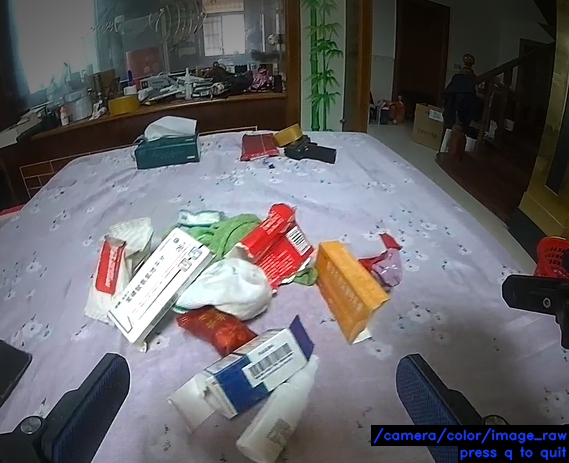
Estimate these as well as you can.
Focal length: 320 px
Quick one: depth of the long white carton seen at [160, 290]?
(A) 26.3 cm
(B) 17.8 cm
A
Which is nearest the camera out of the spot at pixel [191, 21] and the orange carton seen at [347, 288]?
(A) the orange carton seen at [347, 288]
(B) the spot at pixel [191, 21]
A
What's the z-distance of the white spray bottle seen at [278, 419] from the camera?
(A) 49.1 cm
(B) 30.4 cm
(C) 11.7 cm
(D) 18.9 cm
D
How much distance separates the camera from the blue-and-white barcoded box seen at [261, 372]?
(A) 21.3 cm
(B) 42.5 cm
A
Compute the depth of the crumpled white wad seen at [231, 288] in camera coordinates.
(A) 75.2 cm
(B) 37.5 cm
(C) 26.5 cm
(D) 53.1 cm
C
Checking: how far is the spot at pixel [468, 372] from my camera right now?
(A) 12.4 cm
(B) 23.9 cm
B
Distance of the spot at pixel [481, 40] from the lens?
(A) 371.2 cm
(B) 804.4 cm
A
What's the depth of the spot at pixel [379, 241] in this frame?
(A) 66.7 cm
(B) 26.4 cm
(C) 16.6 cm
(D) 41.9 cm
D
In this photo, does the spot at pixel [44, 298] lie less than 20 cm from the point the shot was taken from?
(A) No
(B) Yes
A
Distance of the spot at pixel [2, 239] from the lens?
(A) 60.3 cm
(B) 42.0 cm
B
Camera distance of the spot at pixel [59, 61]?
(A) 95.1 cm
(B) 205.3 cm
A
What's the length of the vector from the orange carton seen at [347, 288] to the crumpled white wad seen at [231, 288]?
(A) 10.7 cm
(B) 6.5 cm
A
